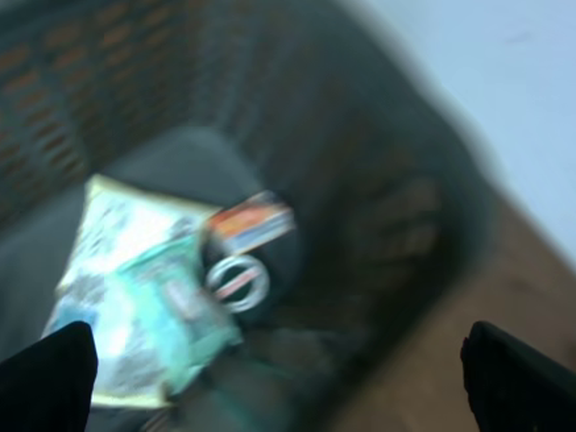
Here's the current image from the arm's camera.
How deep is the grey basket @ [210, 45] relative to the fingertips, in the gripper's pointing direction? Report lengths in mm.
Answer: 343
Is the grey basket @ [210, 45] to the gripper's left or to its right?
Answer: left
